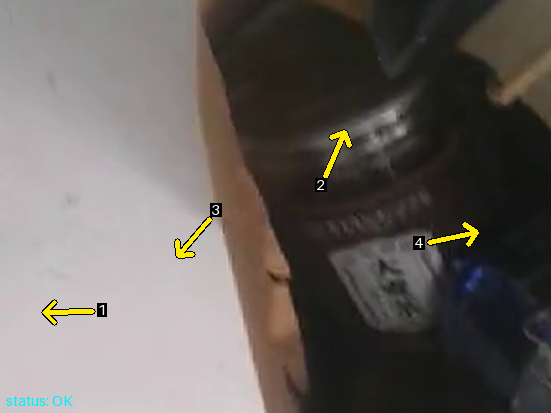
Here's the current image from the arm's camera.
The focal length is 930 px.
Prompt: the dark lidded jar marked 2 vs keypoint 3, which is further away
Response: keypoint 3

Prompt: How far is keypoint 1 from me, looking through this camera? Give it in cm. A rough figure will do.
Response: 55

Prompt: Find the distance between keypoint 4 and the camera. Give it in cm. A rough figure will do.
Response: 29

